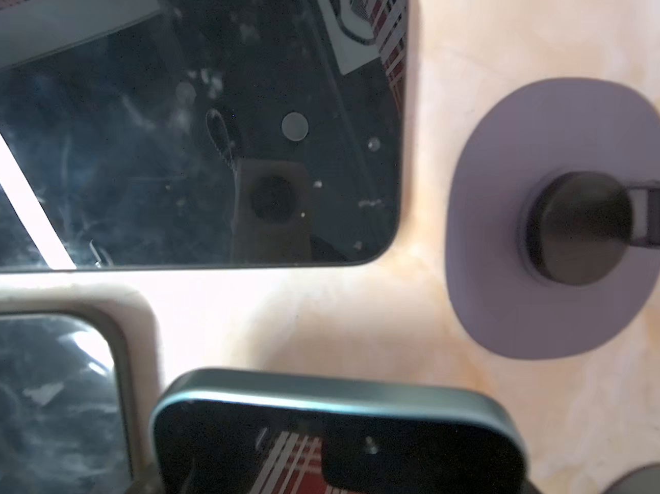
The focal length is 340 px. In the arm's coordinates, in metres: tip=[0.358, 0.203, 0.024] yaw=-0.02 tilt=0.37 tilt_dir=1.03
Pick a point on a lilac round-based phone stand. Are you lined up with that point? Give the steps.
Lilac round-based phone stand: pixel (497, 187)
Where the gripper would land: (313, 429)
Offset right in the picture ~ 0.055 m
Offset up in the picture ~ 0.069 m
Picture right, in the arm's axes = (cos(yaw), sin(yaw)) = (cos(-0.02), sin(-0.02)) = (1.000, -0.020)
Picture up, in the arm's axes = (-sin(yaw), cos(yaw)) = (0.020, 1.000)
Move = offset right * picture right + offset up * picture up = 0.055 * (1.000, -0.020) + 0.069 * (0.020, 1.000) = (0.056, 0.068) m
Target = tip + move = (0.358, 0.203) + (0.056, 0.068) = (0.414, 0.271) m
Length of the move = sqrt(0.056**2 + 0.068**2) = 0.088 m
Lined up (within 0.02 m)? 0.088 >= 0.02, so no
